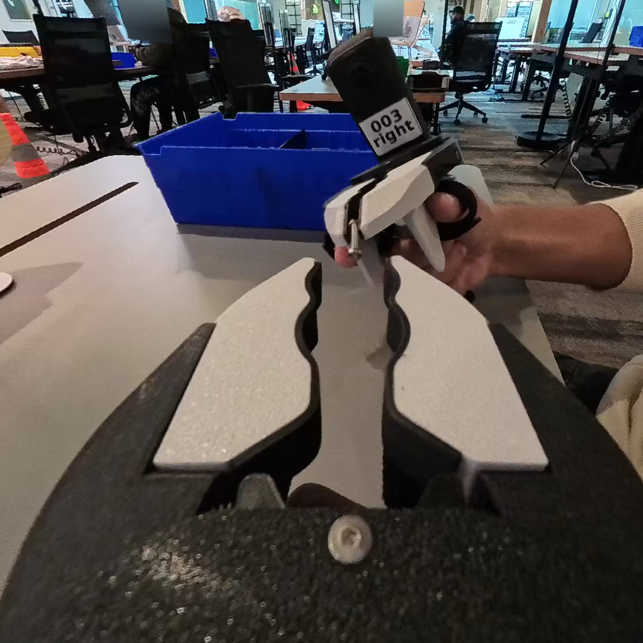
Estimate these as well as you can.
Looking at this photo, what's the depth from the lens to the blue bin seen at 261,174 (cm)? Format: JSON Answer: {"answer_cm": 40.8}
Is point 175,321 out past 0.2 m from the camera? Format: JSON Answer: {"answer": true}
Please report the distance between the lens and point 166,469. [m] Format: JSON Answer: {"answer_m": 0.067}
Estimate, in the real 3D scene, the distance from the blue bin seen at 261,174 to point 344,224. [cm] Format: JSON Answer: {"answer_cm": 28.7}
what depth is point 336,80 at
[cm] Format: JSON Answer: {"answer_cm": 23.5}
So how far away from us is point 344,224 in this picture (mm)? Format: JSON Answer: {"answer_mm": 163}
